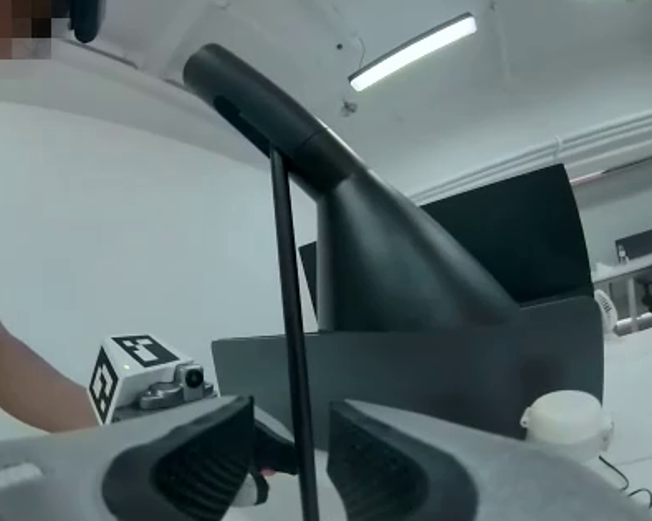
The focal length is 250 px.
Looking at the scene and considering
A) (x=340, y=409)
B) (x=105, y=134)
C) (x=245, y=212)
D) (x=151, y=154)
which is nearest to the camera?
(x=340, y=409)

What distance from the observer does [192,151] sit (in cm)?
179.1

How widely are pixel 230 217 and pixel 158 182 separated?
62.6cm

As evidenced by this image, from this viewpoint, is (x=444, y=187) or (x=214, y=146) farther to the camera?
(x=444, y=187)

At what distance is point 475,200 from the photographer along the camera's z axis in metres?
0.466

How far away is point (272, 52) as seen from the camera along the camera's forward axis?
208.2cm

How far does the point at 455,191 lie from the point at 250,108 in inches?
123.35

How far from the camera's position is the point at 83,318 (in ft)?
2.906

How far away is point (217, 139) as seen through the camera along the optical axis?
227.4cm

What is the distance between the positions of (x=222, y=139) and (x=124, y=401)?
2746 mm

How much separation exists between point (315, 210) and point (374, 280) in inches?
116.50

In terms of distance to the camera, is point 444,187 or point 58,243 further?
point 444,187

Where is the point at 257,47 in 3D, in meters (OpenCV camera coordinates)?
(-0.588, -2.102, 1.992)

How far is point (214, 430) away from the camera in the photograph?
71 millimetres

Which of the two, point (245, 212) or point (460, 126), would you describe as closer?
point (245, 212)

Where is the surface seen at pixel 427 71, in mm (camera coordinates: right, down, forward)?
(1255, -2215, 2561)

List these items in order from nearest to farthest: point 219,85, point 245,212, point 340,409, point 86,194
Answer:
1. point 340,409
2. point 219,85
3. point 86,194
4. point 245,212

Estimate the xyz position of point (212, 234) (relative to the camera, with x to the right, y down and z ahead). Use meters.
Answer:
(-0.829, -0.206, 1.720)

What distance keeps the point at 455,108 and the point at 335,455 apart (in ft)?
12.431

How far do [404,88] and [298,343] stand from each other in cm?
357.5

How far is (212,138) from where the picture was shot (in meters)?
2.232

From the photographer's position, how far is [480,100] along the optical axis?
8.729 ft

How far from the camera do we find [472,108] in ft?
8.932
